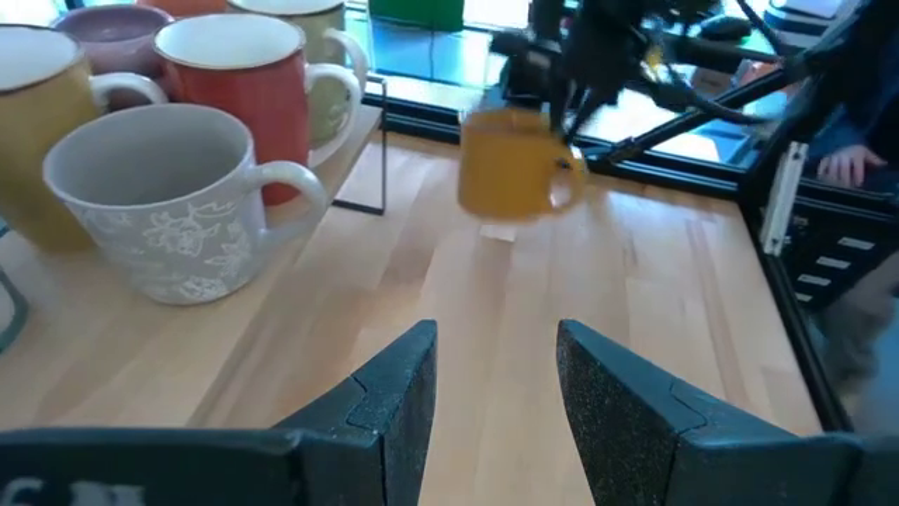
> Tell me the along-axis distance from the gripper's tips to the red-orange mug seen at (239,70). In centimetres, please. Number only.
20.0
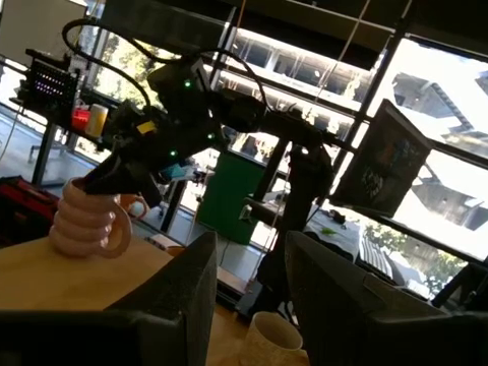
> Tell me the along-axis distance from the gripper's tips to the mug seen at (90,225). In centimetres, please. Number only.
35.5
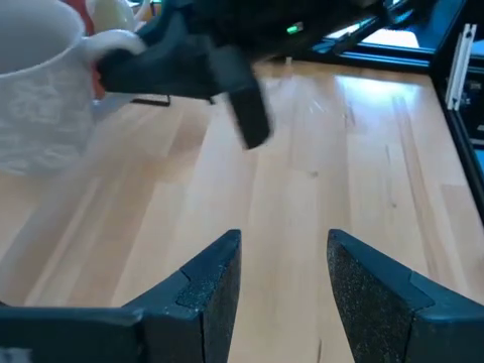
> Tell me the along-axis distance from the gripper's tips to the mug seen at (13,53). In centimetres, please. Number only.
15.8
